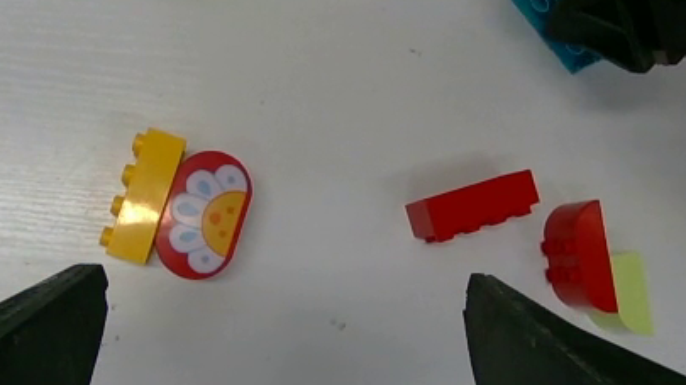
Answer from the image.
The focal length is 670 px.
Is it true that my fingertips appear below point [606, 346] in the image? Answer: no
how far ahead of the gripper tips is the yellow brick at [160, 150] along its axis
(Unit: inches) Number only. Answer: 5.6
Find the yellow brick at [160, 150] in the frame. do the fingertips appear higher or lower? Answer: lower
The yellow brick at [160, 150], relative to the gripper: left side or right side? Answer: left
